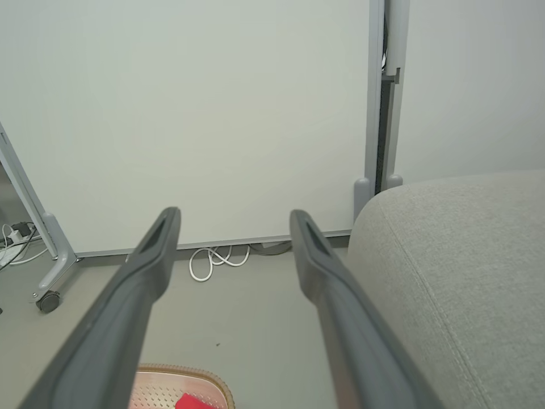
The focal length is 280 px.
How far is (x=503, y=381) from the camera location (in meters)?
0.22

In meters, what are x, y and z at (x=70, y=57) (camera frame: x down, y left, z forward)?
(-0.361, 0.490, 0.609)

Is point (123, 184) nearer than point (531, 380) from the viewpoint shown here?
No

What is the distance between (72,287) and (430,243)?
1.03m

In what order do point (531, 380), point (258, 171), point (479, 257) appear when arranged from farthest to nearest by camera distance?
point (258, 171) → point (479, 257) → point (531, 380)

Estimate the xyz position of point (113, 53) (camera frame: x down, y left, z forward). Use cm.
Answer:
(-36.2, 37.7, 61.2)

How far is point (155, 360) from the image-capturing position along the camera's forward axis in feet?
2.05

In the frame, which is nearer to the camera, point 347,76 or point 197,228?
point 347,76

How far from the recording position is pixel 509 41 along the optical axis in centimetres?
63.1

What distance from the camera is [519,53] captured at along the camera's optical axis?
2.108 feet

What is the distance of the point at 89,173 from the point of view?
0.76 meters

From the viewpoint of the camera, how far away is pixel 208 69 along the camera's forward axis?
2.099ft

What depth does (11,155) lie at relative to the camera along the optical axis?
0.72 metres

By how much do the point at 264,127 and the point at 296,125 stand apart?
8.0 centimetres

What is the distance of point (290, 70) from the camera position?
65.0cm

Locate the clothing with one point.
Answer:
(194, 402)

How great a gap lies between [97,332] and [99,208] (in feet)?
2.99

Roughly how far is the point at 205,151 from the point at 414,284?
0.58 m
